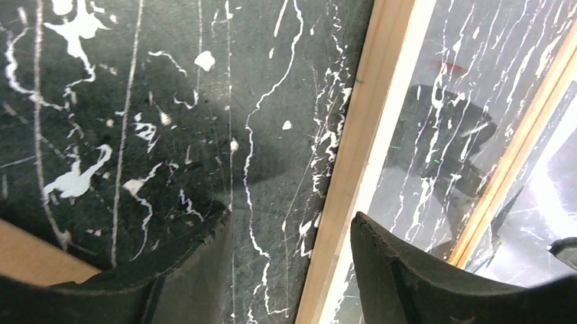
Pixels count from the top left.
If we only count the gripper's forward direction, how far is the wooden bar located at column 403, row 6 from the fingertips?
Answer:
about 5.6 centimetres
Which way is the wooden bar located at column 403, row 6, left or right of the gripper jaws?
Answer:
right
